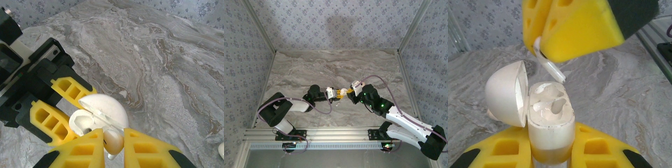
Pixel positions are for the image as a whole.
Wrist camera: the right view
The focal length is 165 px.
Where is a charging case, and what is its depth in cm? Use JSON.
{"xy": [551, 127], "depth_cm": 5.7}
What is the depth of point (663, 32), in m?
0.471
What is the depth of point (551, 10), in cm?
6.3
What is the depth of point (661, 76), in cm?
32.8
